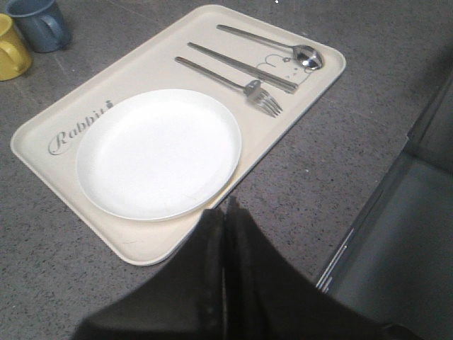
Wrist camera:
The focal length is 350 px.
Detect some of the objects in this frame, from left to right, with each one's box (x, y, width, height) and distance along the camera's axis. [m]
1. yellow mug: [0, 13, 32, 68], 0.487 m
2. blue mug: [6, 0, 65, 52], 0.508 m
3. beige tray: [11, 5, 334, 261], 0.429 m
4. white plate: [76, 89, 165, 131], 0.401 m
5. silver fork: [175, 57, 107, 61], 0.451 m
6. silver knife: [188, 42, 110, 52], 0.454 m
7. silver spoon: [217, 25, 106, 45], 0.480 m

